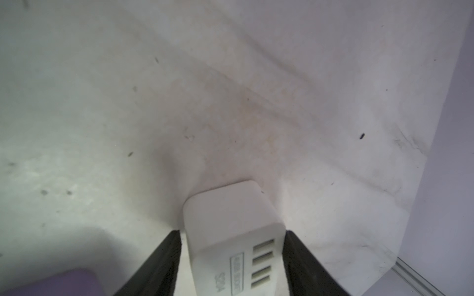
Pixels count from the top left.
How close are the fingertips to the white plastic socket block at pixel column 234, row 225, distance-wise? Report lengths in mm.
24
